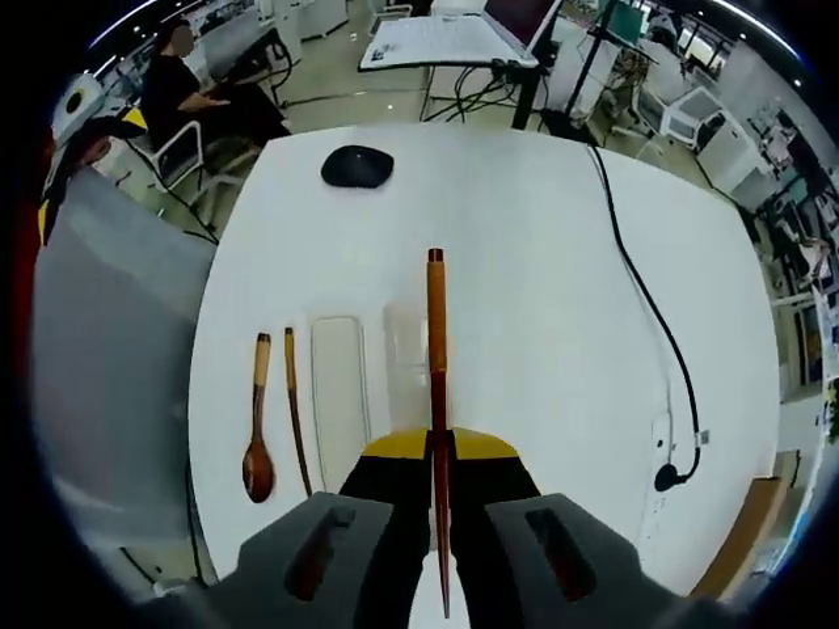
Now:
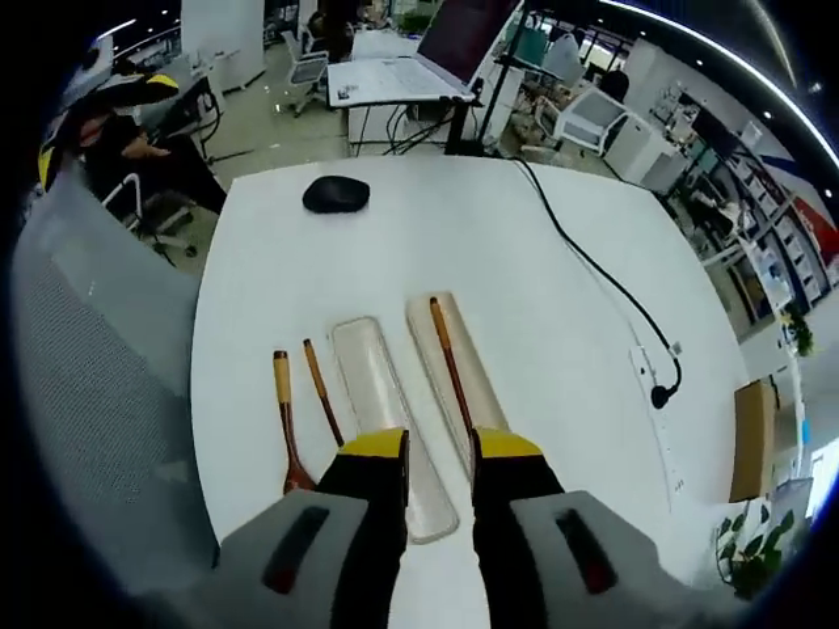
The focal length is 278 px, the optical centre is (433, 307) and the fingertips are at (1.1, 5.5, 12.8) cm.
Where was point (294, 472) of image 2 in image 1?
[254, 449]
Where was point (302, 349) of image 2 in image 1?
[283, 336]
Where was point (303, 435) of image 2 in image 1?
[268, 420]
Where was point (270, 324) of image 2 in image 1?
[267, 301]
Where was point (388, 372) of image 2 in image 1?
[358, 379]
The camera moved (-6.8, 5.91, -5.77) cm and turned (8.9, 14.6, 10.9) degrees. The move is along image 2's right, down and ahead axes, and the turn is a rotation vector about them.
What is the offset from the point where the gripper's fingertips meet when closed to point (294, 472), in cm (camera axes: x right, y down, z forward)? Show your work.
Match in image 1: (254, 449)
Lens distortion: too large to triangulate
Estimated depth ≈ 19.6 cm
Right of the camera ≈ -12.7 cm
Down from the camera ≈ 15.0 cm
Offset = (right, down, depth) − fingertips = (-12.7, 15.0, 19.6) − (1.1, 5.5, 12.8) = (-13.8, 9.5, 6.8) cm
Between the fingers? no
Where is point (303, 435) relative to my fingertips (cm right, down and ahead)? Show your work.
Match in image 1: (268, 420)
Lens distortion: too large to triangulate
Estimated depth ≈ 22.0 cm
Right of the camera ≈ -12.3 cm
Down from the camera ≈ 12.1 cm
Offset = (right, down, depth) − fingertips = (-12.3, 12.1, 22.0) − (1.1, 5.5, 12.8) = (-13.4, 6.6, 9.2) cm
Between the fingers? no
